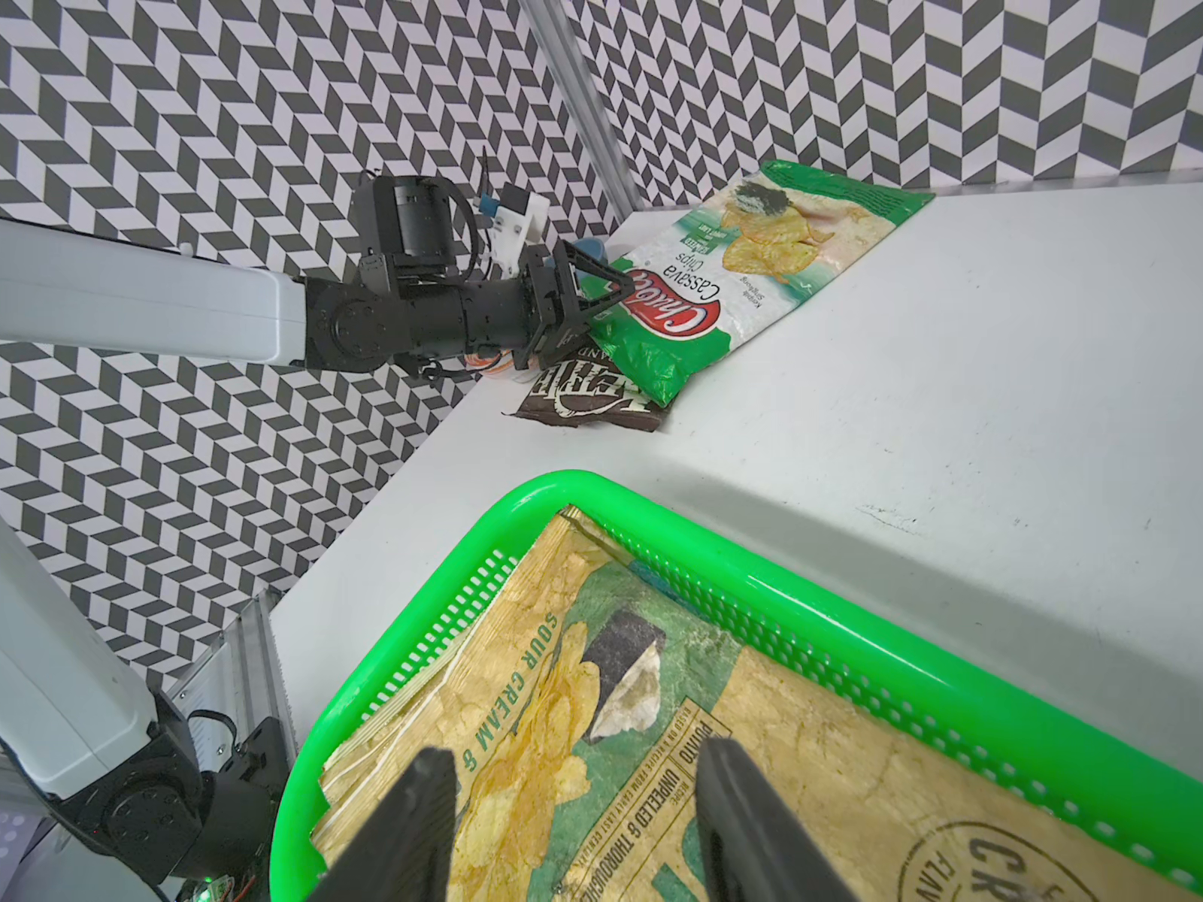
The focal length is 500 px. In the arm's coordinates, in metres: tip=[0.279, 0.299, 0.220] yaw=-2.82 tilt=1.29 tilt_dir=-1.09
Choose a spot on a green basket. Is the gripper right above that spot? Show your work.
Green basket: at (909, 693)
Going straight down, the gripper lands at: (770, 901)
Offset right in the image ~ 0.077 m
Offset up in the image ~ 0.041 m
Image right, in the arm's axes = (cos(yaw), sin(yaw)) = (cos(-2.82), sin(-2.82)) = (-0.949, -0.316)
Image up, in the arm's axes = (-sin(yaw), cos(yaw)) = (0.316, -0.949)
Move = offset right * image right + offset up * image up = 0.077 * (-0.949, -0.316) + 0.041 * (0.316, -0.949) = (-0.060, -0.063) m
Target = tip + move = (0.279, 0.299) + (-0.060, -0.063) = (0.219, 0.236) m
Length of the move = sqrt((-0.060)**2 + (-0.063)**2) = 0.087 m
Lined up (within 0.02 m)? 0.087 >= 0.02, so no
